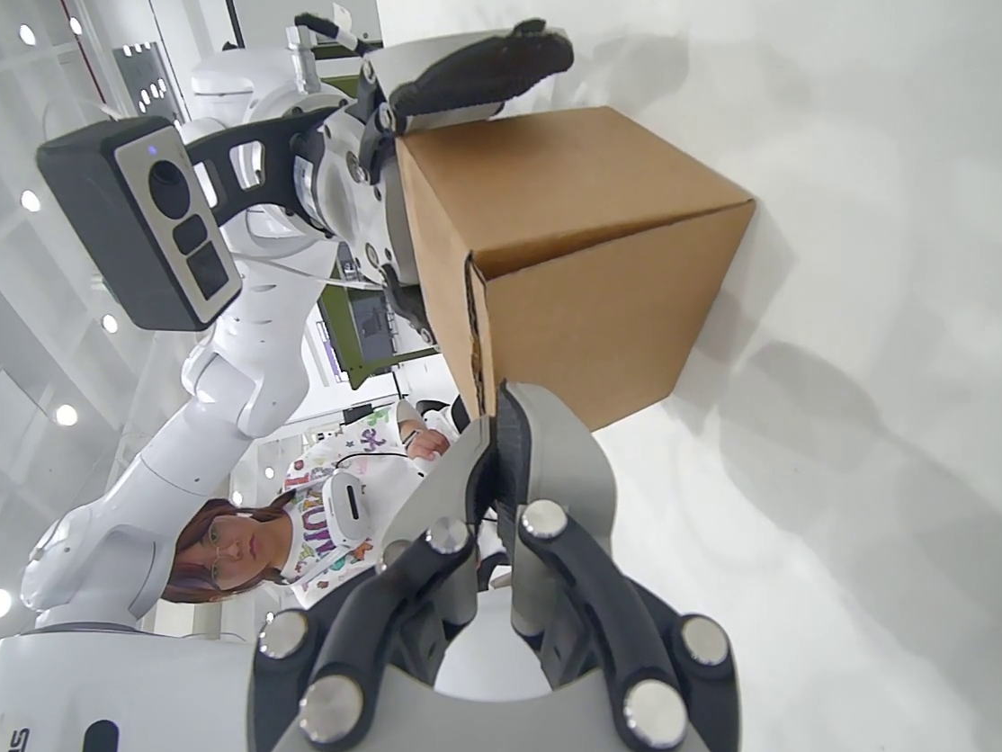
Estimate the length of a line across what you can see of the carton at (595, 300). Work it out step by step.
Real size ≈ 11.1 cm
Opposite edges: (565, 110), (615, 421)
Size in the image = √((615 − 565)² + (421 − 110)²) = 315 px
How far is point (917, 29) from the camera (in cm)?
6.6
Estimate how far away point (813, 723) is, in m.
0.143
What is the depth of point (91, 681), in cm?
31.6
